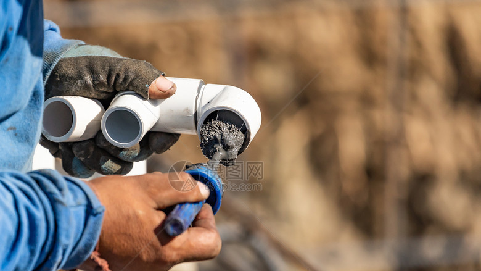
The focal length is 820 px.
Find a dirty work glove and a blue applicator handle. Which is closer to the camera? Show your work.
Dirty work glove: at (103, 88), depth ~ 64.1 cm
Blue applicator handle: at (194, 208), depth ~ 53.3 cm
Comparison: 53.3 < 64.1
Closer to the camera: blue applicator handle
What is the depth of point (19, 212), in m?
0.482
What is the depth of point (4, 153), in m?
0.560
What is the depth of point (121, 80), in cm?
63.0
